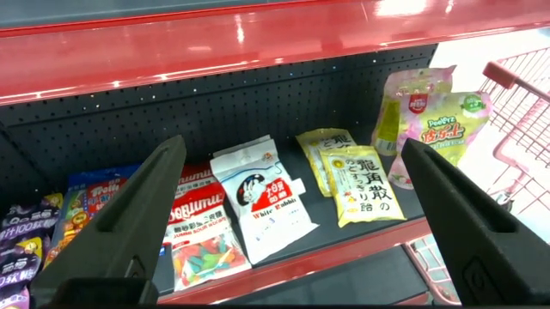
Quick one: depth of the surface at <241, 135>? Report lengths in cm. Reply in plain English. The depth at the surface at <241, 135> is 64.6 cm.
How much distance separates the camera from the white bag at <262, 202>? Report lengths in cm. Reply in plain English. From where the picture was taken, the white bag at <262, 202> is about 52.9 cm away.
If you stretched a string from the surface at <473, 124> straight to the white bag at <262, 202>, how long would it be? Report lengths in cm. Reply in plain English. The Euclidean distance from the surface at <473, 124> to the white bag at <262, 202> measures 41.9 cm.
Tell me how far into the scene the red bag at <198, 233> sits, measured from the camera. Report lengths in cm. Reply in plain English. The z-distance from the camera to the red bag at <198, 233> is 49.2 cm.
